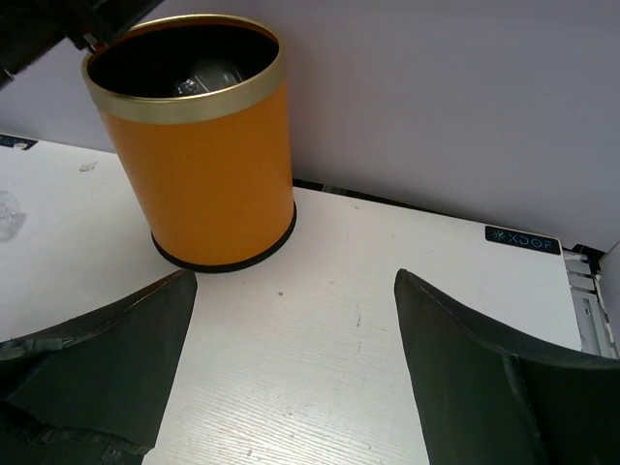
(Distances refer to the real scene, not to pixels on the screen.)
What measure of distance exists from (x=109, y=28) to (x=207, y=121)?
112 millimetres

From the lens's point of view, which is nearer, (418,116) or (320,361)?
(320,361)

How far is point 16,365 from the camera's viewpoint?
61 millimetres

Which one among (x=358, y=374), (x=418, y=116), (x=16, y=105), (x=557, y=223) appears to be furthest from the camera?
(x=16, y=105)

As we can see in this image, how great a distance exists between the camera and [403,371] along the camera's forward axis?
0.45 meters

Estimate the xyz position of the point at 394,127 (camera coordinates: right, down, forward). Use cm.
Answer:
(12.4, -16.2, 55.5)

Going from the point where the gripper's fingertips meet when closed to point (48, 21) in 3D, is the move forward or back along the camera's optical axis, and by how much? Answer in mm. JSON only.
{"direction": "forward", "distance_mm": 148}

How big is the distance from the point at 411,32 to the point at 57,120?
0.67 m

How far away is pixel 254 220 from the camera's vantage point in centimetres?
50.6

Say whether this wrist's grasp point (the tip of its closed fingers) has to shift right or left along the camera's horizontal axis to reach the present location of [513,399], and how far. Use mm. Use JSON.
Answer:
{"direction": "right", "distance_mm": 42}

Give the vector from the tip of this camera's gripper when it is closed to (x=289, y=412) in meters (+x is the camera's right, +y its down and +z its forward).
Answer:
(-0.017, 0.176, 0.268)

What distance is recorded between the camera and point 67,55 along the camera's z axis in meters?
0.62

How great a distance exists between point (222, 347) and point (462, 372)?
1.381 ft

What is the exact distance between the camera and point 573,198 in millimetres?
534

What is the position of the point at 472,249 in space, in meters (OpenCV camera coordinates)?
(0.245, 0.017, 0.571)

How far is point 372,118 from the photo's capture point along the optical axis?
21.95 inches

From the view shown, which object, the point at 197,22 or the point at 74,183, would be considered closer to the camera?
the point at 197,22

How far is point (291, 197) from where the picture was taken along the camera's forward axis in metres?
0.57

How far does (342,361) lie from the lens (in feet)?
1.49

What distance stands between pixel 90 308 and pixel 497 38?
607 mm

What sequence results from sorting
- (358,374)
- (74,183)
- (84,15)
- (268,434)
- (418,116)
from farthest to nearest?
(74,183) > (418,116) > (358,374) > (268,434) > (84,15)

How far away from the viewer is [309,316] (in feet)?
1.63

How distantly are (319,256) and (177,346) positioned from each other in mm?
435

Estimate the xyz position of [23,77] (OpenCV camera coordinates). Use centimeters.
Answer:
(-51.4, -28.9, 67.3)

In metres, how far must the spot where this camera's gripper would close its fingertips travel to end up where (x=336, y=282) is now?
0.39

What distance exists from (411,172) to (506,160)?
0.14m

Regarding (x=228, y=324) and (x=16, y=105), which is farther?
(x=16, y=105)
